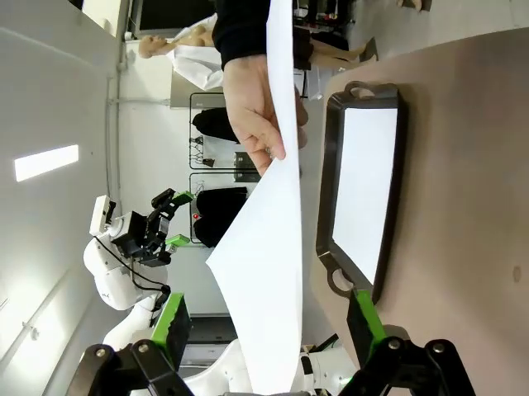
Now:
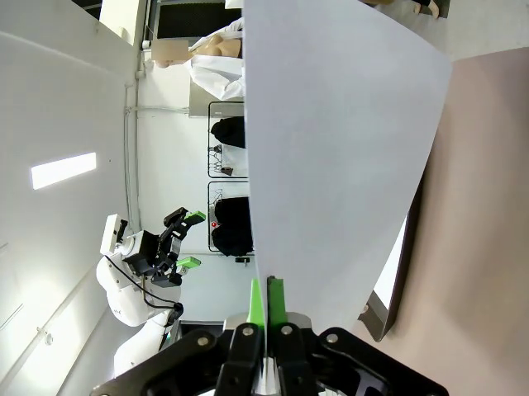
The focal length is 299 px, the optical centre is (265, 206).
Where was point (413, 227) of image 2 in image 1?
[396, 202]
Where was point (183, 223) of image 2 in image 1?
[172, 204]
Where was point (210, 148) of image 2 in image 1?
[191, 140]
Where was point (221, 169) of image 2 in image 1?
[203, 160]
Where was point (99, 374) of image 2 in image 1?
hidden
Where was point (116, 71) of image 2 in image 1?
[99, 63]
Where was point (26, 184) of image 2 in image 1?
[9, 176]
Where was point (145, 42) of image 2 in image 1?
[127, 33]
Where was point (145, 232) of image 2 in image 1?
[134, 213]
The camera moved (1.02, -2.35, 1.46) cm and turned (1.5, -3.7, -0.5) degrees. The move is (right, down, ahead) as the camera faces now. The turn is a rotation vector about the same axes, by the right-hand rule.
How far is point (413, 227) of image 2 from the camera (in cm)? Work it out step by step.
In image 1: (396, 202)
Lens distortion: too large to triangulate
Depth ≈ 39.7 cm
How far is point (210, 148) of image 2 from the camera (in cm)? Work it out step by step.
In image 1: (191, 140)
Lens distortion: small
Corrected for the turn = (191, 140) rotated by (-1.5, 3.7, 0.5) degrees = (212, 148)
Parallax in x = 212 - 210 = 2 px, too small to triangulate
Depth ≈ 422.8 cm
